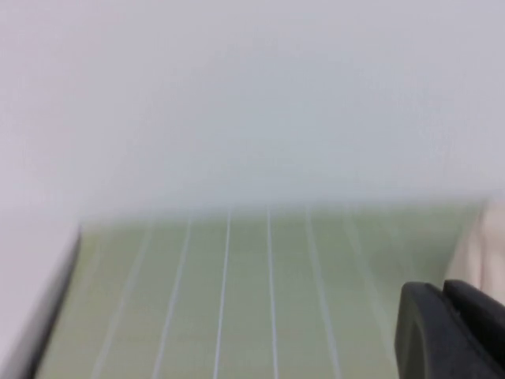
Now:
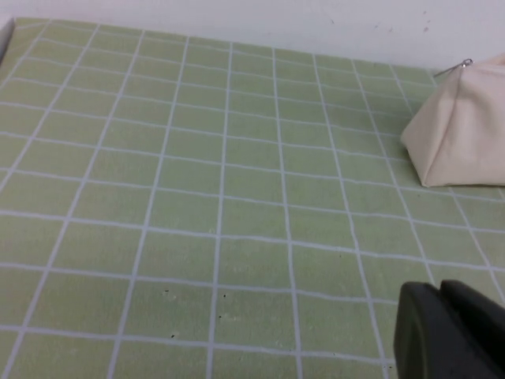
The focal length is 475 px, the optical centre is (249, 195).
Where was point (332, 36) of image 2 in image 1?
[355, 186]
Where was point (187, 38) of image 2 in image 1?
[228, 214]
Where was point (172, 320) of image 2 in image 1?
out of view
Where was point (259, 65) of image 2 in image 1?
[294, 224]
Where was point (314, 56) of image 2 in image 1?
[343, 205]
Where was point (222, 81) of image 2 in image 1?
[264, 246]
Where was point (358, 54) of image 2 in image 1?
[383, 195]
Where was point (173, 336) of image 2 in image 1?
out of view
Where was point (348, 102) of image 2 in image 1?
[383, 243]
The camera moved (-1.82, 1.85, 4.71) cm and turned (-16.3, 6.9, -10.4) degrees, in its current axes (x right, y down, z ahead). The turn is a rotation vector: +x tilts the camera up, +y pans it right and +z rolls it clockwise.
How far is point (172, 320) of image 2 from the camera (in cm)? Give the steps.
Match in image 1: out of view, so can't triangulate
Depth by eye ≈ 27.6 cm
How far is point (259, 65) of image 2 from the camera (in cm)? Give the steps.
Match in image 1: (294, 224)
Lens distortion: small
With the camera's turn undone = (294, 224) rotated by (16.3, -6.9, 10.4) degrees = (243, 90)
Disparity in y = 90 − 65 = 25 px
Pixels from centre = 90 − 195 = -105 px
Depth = (focal length × move down − pixels from centre × move ahead) ÷ disparity = (475 × 1.85 − (-105) × 4.71) ÷ 25 = (878.75 − (-494.55)) ÷ 25 = 1373.3 ÷ 25 = 54.9 cm
